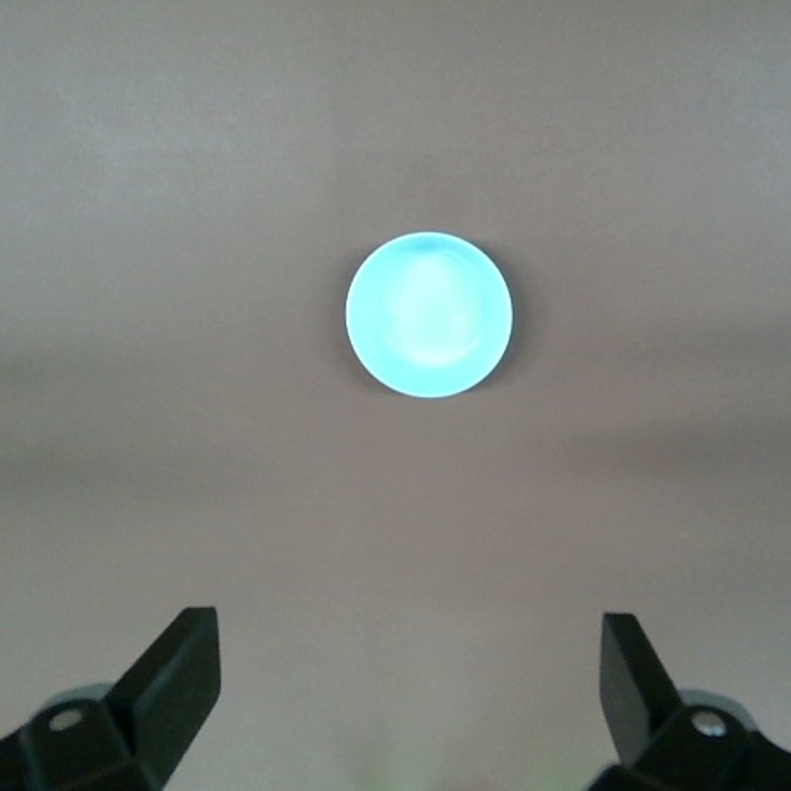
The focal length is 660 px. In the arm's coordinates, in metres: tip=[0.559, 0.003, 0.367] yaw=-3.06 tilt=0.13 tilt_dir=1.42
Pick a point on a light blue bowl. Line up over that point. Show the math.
Light blue bowl: at (430, 299)
Spot straight below the gripper: (455, 348)
Gap right in the image ≈ -0.019 m
Gap up in the image ≈ 0.039 m
Image right, in the arm's axes = (cos(yaw), sin(yaw)) = (cos(-3.06), sin(-3.06)) = (-0.997, -0.082)
Image up, in the arm's axes = (-sin(yaw), cos(yaw)) = (0.082, -0.997)
Move = gap right × image right + gap up × image up = -0.019 × (-0.997, -0.082) + 0.039 × (0.082, -0.997) = (0.022, -0.037) m
Target = tip + move = (0.559, 0.003) + (0.022, -0.037) = (0.581, -0.034) m
Length of the move = √(0.022² + (-0.037)²) = 0.043 m
Lined up before moving (within 0.02 m)? 0.043 ≥ 0.02, so no
